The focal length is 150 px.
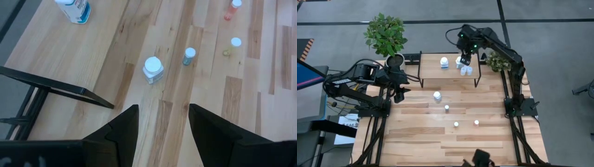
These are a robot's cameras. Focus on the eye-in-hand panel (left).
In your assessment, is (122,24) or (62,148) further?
(122,24)

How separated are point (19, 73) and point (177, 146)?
1.223ft

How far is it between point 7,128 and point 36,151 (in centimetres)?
52.8

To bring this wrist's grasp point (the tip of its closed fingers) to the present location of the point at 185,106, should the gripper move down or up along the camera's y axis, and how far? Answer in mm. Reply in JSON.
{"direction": "down", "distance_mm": 39}

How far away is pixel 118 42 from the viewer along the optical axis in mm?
480

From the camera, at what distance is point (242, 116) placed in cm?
40.1

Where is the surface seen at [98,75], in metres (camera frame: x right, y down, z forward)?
(-0.099, -0.018, 0.288)

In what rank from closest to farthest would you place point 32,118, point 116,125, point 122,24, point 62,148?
point 62,148
point 116,125
point 32,118
point 122,24

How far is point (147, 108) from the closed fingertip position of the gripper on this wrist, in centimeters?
31.1

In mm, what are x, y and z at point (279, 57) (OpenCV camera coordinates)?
(389, -84, 446)

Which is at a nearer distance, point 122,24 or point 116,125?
point 116,125

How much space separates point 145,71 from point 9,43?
1.709 metres

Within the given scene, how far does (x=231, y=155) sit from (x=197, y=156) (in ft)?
1.198

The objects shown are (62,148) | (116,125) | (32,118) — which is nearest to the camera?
(62,148)

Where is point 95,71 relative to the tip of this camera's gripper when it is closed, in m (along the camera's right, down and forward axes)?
(-0.116, -0.046, 0.181)

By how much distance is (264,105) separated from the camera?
1.334ft

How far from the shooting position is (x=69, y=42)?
1.018 ft

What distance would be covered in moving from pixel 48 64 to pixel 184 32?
0.385m

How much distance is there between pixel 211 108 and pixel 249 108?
0.100 meters

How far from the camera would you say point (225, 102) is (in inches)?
16.27

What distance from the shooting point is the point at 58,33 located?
0.318m

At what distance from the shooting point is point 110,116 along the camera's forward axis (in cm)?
41.4

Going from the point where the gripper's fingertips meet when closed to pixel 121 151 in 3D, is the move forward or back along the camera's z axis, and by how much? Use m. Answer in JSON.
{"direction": "back", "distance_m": 0.044}

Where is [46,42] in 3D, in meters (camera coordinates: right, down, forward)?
(-0.216, -0.090, 0.311)

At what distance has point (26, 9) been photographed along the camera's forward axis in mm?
1526

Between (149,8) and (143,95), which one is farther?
(149,8)

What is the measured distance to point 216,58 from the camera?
452mm
